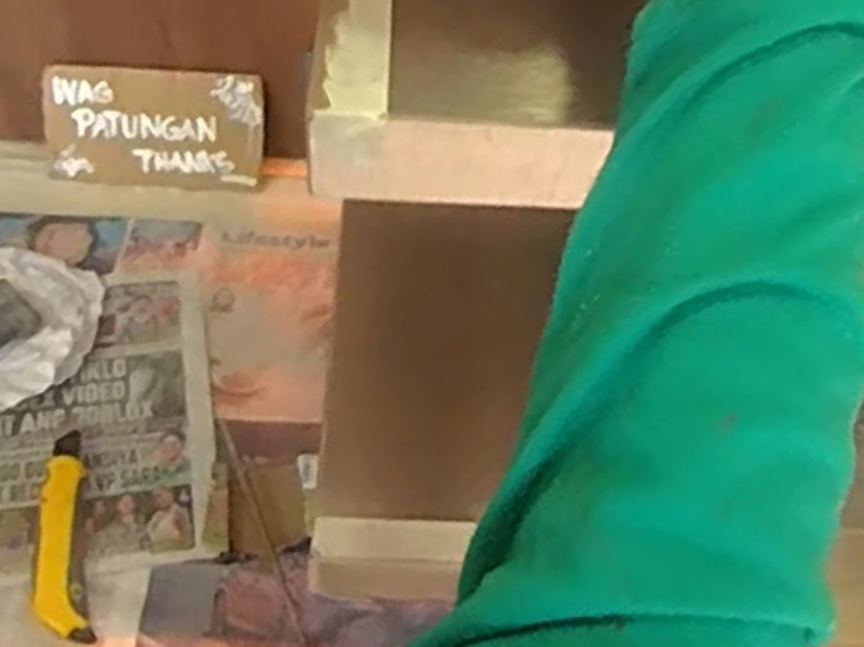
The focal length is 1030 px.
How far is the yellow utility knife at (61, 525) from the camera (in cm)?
77.7
